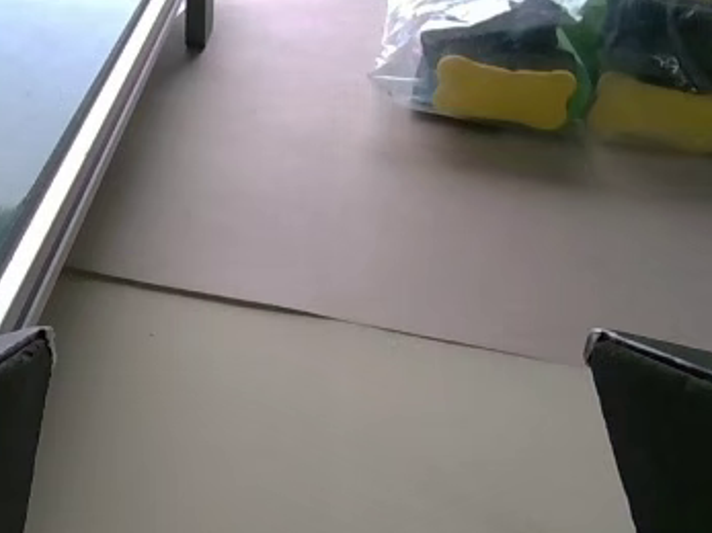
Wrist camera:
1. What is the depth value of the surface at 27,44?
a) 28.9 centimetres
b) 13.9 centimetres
a
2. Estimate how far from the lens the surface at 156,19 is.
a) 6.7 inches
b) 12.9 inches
b
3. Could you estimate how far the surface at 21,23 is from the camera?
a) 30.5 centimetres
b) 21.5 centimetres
a
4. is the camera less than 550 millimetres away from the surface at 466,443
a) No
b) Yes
b
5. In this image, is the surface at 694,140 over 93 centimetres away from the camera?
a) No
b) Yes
a
